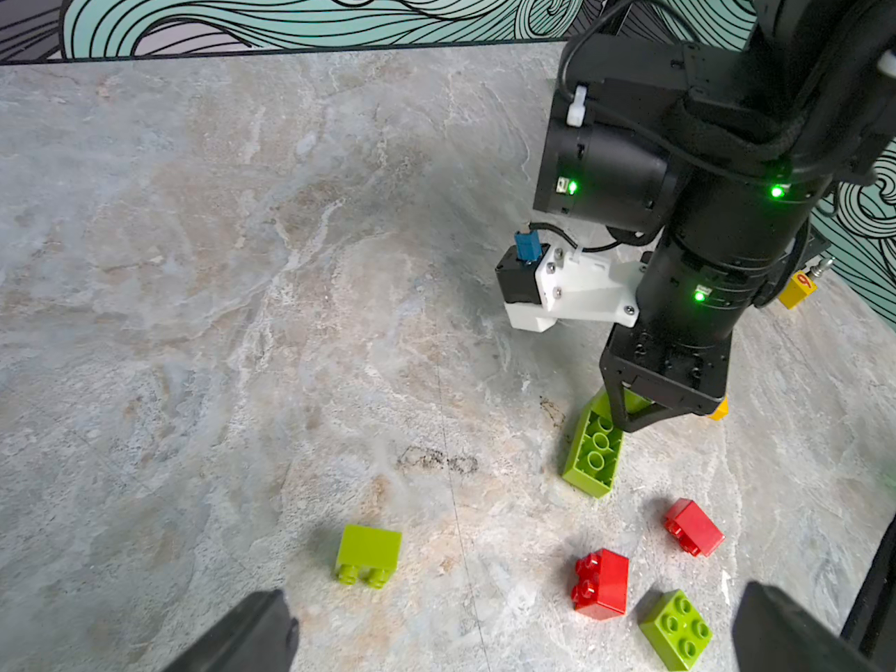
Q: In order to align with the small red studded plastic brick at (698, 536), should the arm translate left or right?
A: right
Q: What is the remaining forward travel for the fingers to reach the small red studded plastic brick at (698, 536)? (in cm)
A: 17.5
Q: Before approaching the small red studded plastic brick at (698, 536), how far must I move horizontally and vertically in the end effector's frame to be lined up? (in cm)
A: 13.2 right, 17.6 down
